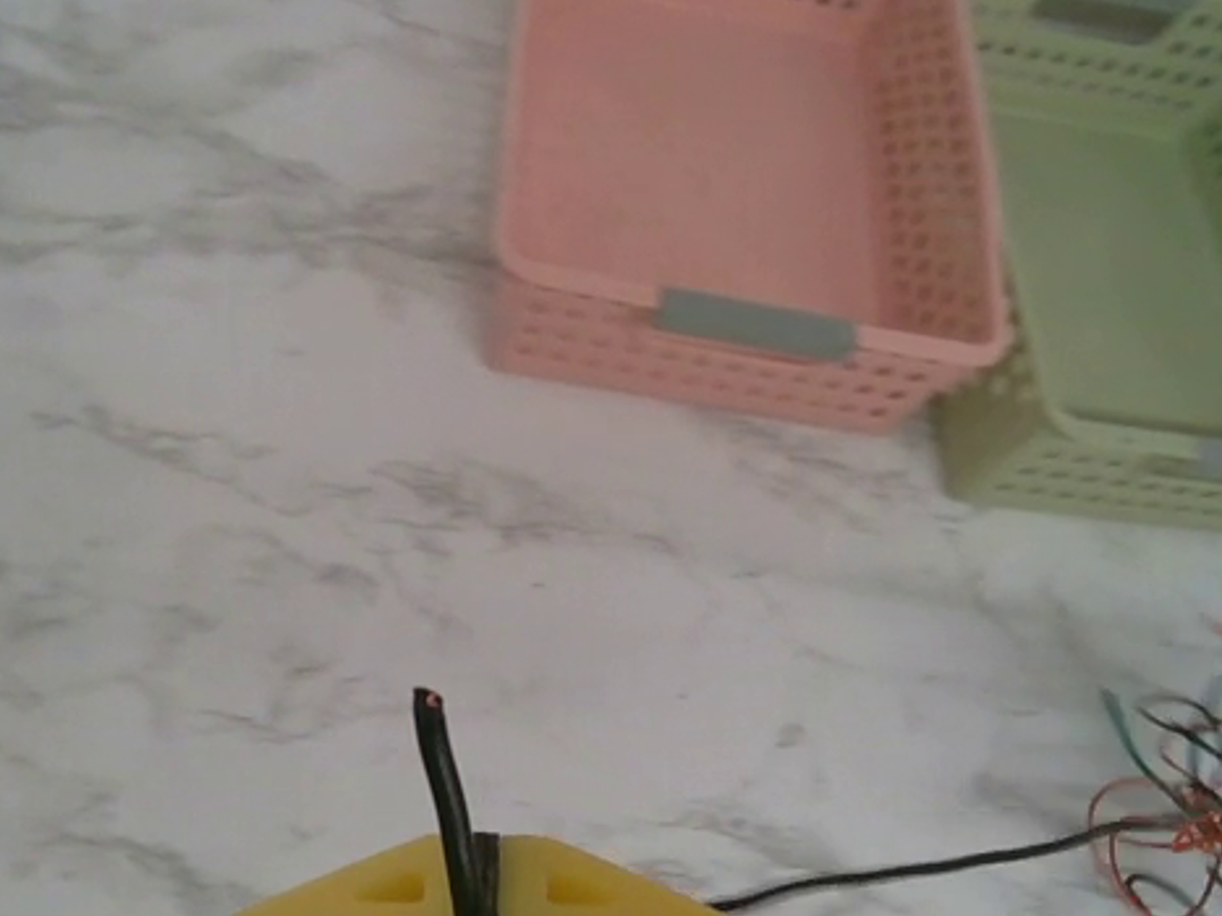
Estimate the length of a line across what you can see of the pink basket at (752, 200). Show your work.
True size ≈ 22.0 cm
Edge pixels: (503, 192), (995, 192)
Size in pixels = 995 - 503 = 492 px
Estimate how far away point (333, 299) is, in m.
0.463
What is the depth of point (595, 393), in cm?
46.4
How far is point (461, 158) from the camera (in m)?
0.509
